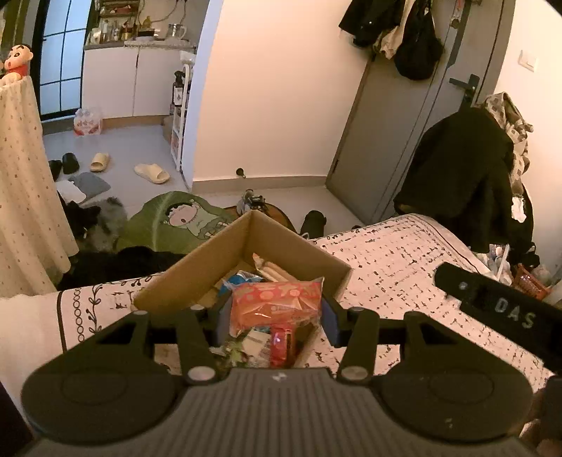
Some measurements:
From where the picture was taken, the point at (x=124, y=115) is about 182.0 centimeters away.
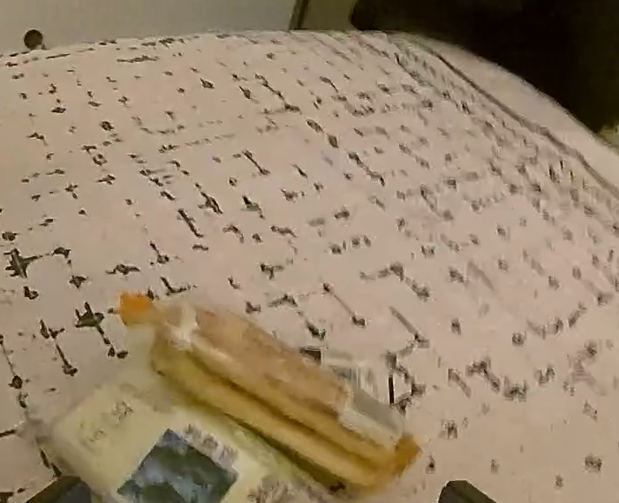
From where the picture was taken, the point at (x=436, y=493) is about 21.2 centimeters away.
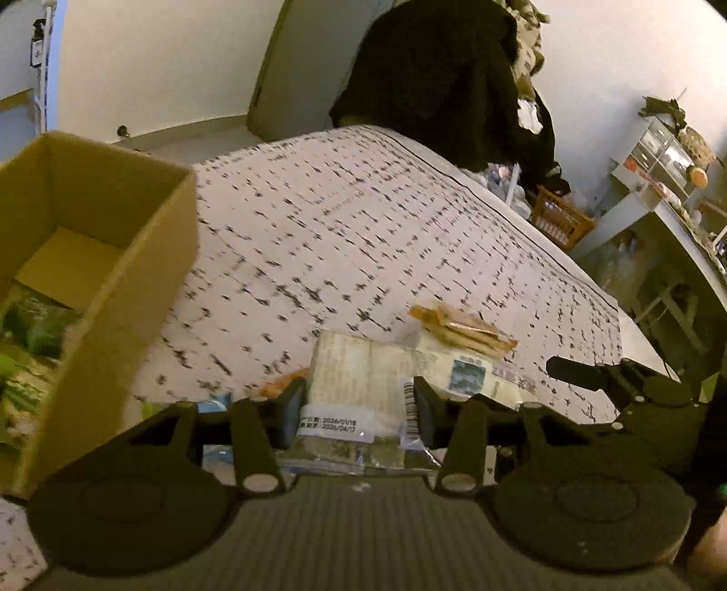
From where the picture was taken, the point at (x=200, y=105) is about 112.2 centimeters away.
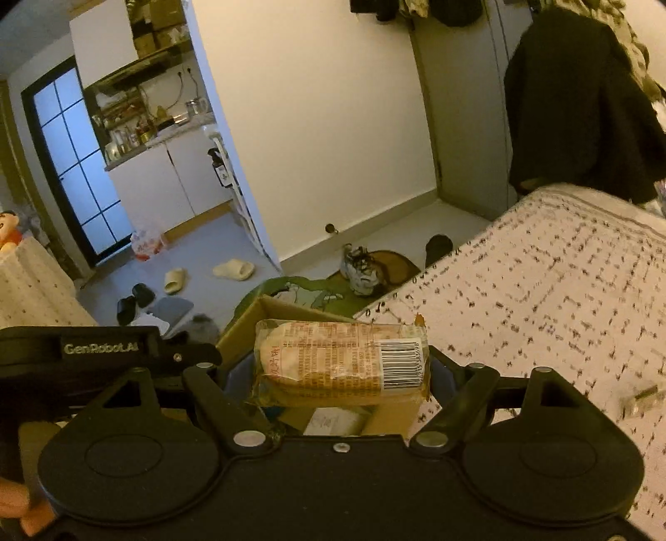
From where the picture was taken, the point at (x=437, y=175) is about 153.2 centimeters away.
